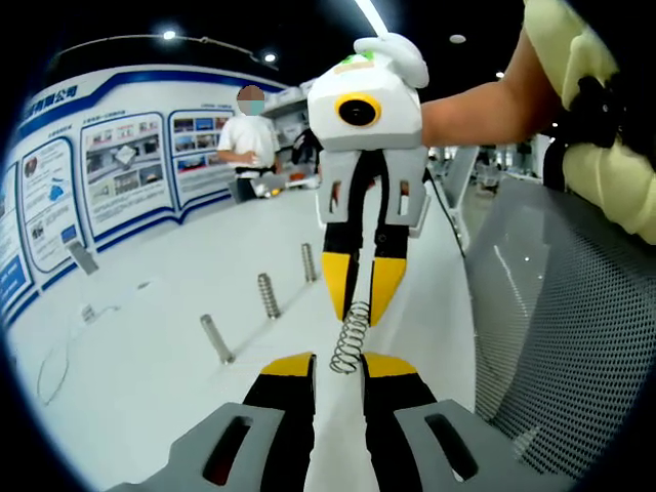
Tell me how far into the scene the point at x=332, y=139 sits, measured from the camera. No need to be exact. 14 cm
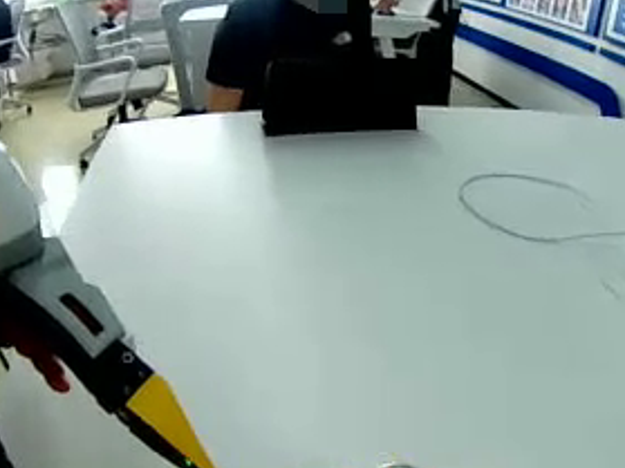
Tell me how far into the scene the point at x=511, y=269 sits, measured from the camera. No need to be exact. 39 cm
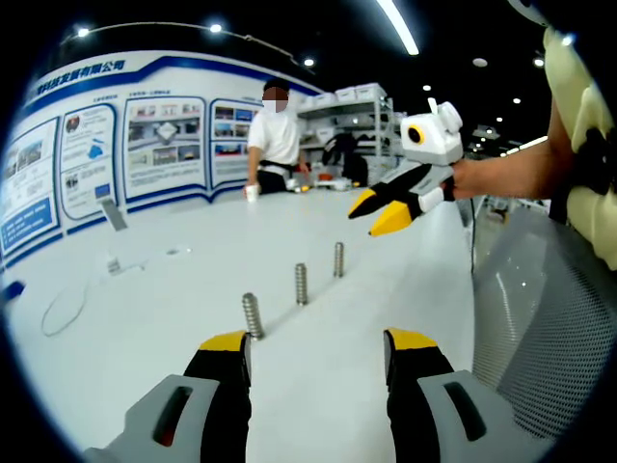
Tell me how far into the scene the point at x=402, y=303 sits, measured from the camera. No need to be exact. 25 cm
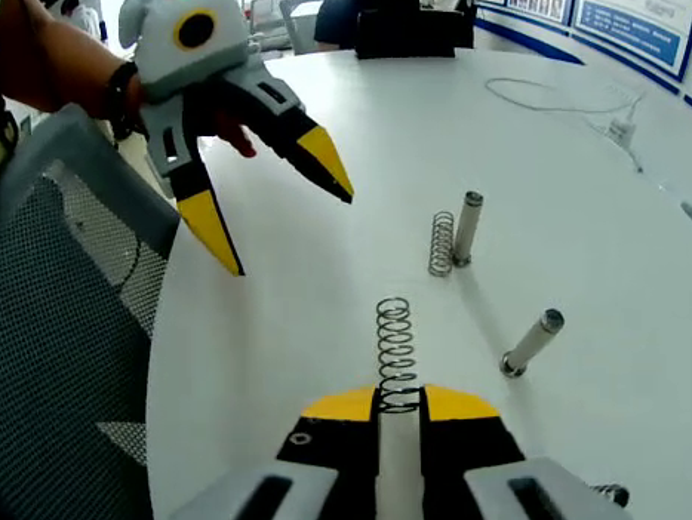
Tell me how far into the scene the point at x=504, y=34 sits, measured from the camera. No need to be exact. 258 cm
